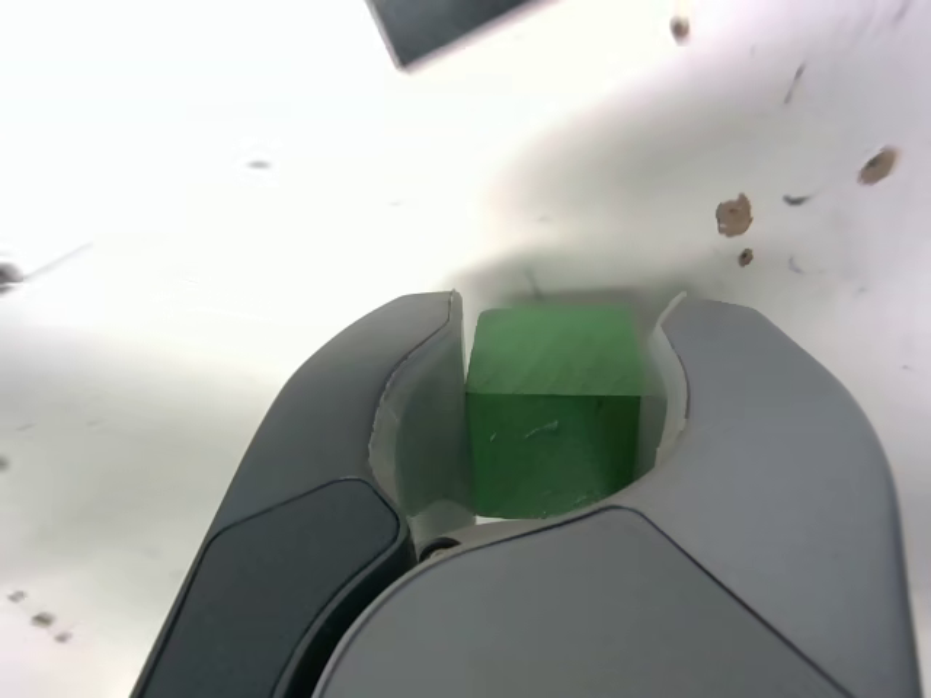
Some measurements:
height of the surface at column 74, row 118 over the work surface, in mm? 0
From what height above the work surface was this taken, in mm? 177
